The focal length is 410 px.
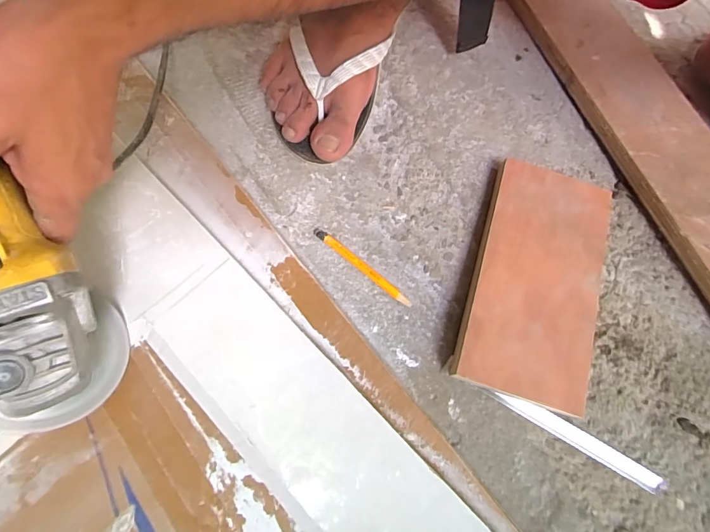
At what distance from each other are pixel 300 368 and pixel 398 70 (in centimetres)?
30.8

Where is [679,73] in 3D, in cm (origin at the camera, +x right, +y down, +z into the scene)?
(34.4, -20.5, 43.3)

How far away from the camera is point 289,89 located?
384 millimetres

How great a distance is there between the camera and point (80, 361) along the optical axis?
0.252 m

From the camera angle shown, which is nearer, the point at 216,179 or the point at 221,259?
the point at 221,259

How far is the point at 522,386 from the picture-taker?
306 mm

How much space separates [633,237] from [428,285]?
0.197m

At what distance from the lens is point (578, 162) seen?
1.298 ft

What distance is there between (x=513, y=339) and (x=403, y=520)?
150mm

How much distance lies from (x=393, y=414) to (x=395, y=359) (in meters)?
0.045

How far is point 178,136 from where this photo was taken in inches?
15.23

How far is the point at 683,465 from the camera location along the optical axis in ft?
1.034

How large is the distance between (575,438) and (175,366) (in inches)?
12.21

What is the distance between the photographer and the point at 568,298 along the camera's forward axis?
330 millimetres

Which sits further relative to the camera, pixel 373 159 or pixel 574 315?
pixel 373 159

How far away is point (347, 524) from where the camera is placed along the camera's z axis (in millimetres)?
276

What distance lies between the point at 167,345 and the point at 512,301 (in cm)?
26.8

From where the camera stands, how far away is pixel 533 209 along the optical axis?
0.353 metres

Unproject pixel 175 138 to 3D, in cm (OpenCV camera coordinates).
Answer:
(-16.7, -11.8, 38.6)

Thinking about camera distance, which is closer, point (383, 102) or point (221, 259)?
point (221, 259)

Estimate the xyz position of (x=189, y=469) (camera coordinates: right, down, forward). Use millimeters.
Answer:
(-117, 145, 295)
